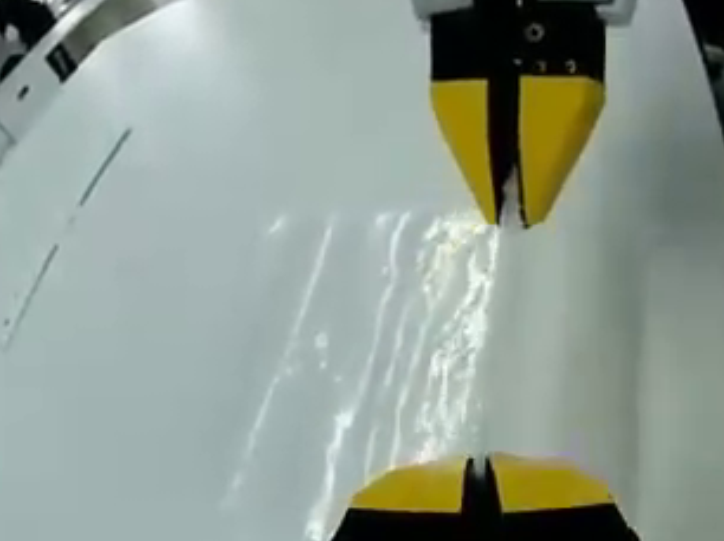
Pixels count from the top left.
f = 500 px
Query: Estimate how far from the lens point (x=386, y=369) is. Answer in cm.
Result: 22.0
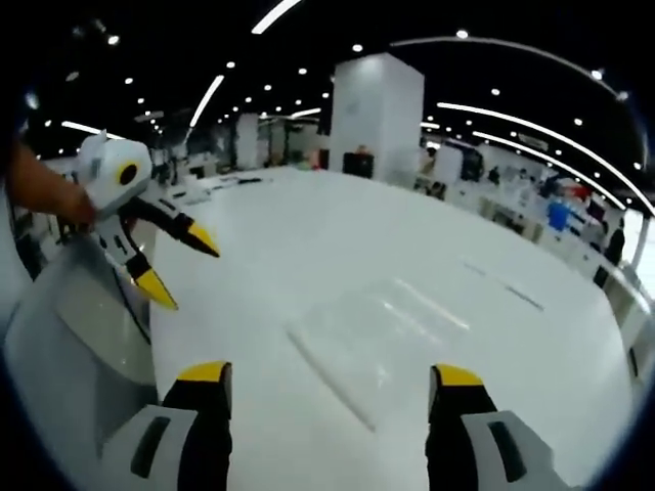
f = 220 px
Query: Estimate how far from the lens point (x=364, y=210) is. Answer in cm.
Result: 70.3
